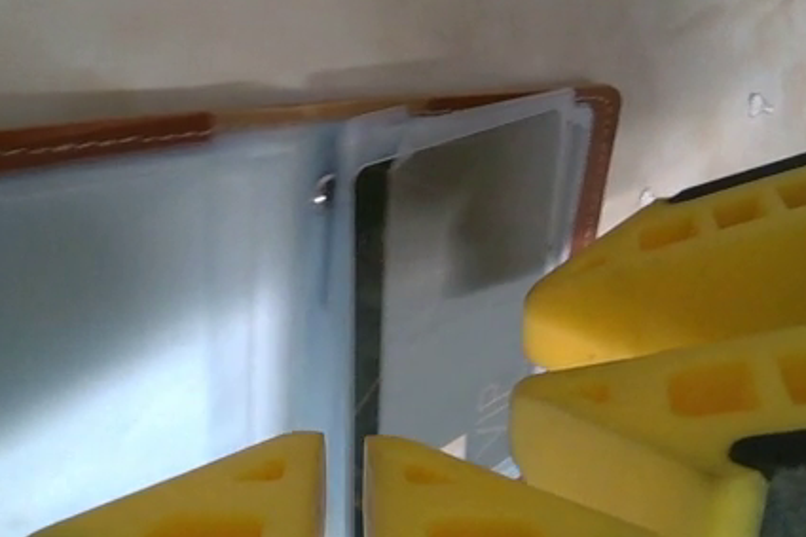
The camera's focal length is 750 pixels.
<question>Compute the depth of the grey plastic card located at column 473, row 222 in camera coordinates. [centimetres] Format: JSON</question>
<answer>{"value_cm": 15.3}</answer>
